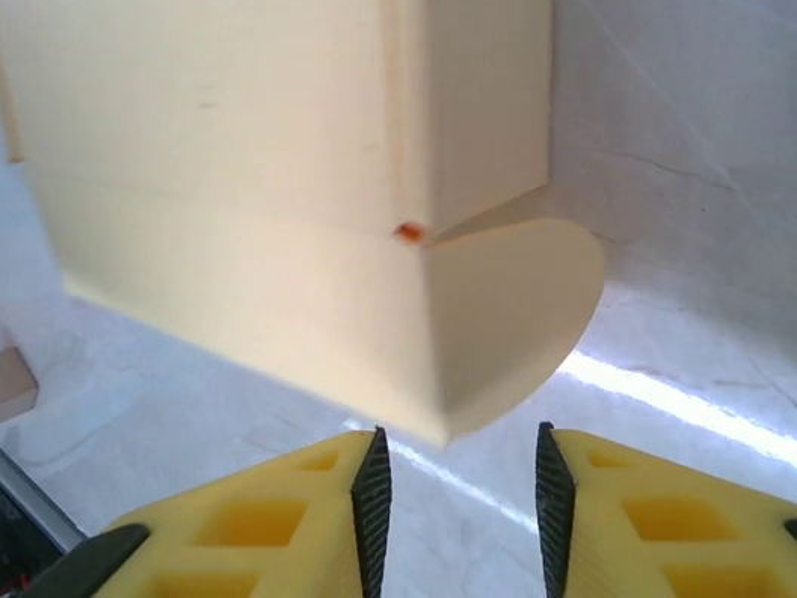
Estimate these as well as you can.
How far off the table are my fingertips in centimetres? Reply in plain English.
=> The drop is 4.4 cm.
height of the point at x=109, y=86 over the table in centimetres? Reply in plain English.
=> Its height is 4.1 cm.
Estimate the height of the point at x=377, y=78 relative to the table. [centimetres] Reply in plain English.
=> Its height is 4.1 cm.
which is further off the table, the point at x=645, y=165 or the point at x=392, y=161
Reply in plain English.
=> The point at x=392, y=161 is higher.
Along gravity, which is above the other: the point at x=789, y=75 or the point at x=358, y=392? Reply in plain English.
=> It's the point at x=358, y=392.
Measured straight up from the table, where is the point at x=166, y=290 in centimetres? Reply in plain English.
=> It's 3.9 cm up.
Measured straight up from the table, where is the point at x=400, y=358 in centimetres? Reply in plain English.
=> It's 4.0 cm up.
